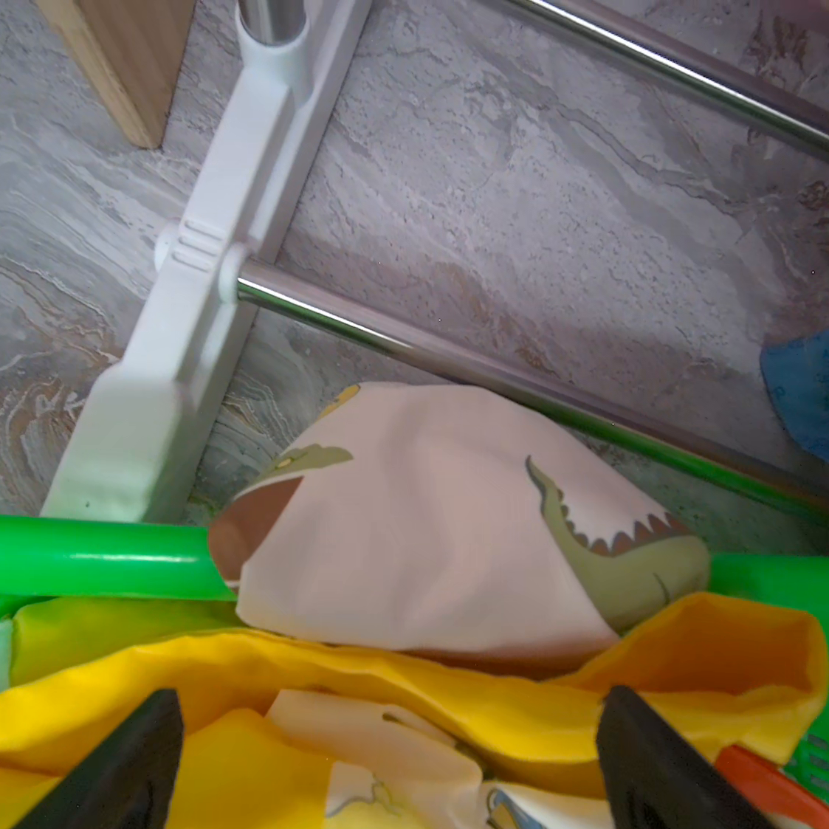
Relative to my gripper, is the crumpled yellow jacket @ (211, 673) on the left or the right? Answer: Left, judging by the image.
How far forward until the jaws are level with the crumpled yellow jacket @ (211, 673), in cm? Answer: Approximately 2.8 cm.
